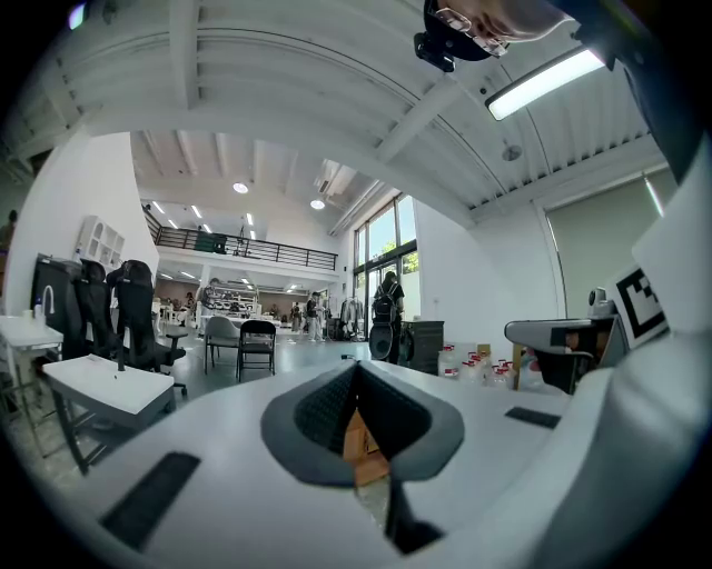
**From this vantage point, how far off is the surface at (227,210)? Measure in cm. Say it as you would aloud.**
Five hundred ten centimetres.

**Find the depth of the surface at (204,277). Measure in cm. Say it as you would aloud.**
Four hundred sixty-three centimetres.

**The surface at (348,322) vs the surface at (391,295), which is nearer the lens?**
The surface at (391,295).

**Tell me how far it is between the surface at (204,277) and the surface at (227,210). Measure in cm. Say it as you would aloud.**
Two hundred fifty-nine centimetres.

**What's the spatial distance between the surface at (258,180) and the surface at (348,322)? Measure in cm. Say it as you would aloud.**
Six hundred eighteen centimetres.

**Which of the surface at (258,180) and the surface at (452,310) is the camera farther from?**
The surface at (258,180).

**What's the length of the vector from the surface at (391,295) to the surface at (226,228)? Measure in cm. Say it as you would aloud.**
Six hundred fifty-one centimetres.

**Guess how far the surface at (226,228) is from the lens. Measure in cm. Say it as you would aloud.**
Five hundred twenty-five centimetres.

